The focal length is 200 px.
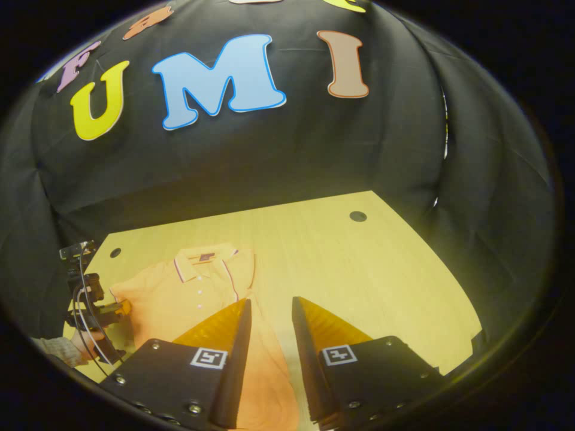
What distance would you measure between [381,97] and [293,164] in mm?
433

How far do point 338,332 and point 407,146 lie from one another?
0.711 metres

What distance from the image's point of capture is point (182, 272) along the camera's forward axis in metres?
0.419

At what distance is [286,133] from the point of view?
52.8 centimetres

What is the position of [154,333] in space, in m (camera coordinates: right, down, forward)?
(-0.272, 0.282, 0.253)

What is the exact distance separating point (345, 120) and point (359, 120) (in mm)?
56

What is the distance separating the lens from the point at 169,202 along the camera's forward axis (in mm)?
586

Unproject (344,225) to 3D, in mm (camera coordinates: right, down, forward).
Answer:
(172, 35, 555)

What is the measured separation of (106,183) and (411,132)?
1.148 metres

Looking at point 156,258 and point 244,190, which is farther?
point 244,190

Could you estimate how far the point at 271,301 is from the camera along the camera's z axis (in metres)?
0.356

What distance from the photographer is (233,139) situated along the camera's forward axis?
1.667 feet

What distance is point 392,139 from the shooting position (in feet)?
1.839

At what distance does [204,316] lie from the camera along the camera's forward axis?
1.034 feet

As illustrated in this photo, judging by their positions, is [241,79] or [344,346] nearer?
[344,346]

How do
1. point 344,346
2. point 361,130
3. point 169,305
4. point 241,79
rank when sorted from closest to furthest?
point 344,346
point 169,305
point 241,79
point 361,130

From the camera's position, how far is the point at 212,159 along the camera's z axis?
1.745 feet

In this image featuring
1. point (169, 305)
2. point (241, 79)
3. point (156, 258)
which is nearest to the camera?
point (169, 305)

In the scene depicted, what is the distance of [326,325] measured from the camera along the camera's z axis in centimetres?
10.0

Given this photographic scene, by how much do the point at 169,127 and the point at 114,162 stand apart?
10.62 inches

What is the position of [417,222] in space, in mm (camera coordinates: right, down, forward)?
(548, 31, 671)

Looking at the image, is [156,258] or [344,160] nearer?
[156,258]

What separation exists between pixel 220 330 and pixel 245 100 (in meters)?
0.573
